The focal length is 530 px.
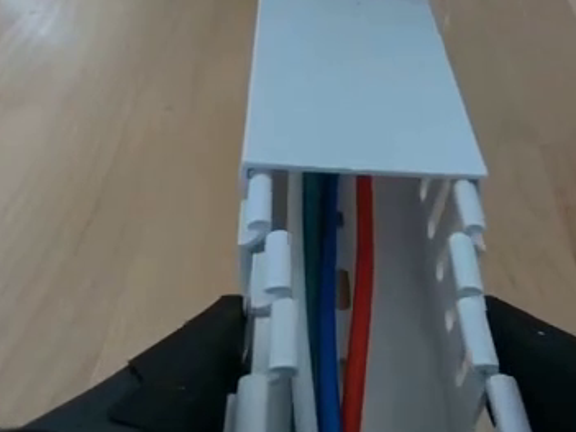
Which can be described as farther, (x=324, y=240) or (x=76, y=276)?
(x=76, y=276)

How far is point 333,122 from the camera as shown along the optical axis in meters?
0.106

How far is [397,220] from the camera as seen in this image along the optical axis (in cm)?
16.3

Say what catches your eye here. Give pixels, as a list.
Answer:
- cables (330, 340)

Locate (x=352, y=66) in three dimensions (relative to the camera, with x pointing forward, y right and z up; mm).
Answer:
(120, 15, 34)

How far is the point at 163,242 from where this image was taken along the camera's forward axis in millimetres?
157

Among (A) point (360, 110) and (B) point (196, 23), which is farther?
(B) point (196, 23)

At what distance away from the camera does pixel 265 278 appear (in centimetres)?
8.8

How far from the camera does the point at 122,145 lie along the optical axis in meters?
0.185

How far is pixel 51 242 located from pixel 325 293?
0.283ft

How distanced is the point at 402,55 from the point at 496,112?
9.5cm

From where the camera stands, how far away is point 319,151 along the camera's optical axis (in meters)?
0.100

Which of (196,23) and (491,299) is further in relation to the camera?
(196,23)

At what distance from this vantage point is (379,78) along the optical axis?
0.386 feet

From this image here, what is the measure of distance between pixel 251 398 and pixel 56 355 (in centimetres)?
7.3

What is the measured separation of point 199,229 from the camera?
6.31 inches

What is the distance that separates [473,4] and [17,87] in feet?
0.694

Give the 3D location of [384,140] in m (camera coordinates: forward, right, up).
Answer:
(0.103, 0.019, 0.015)
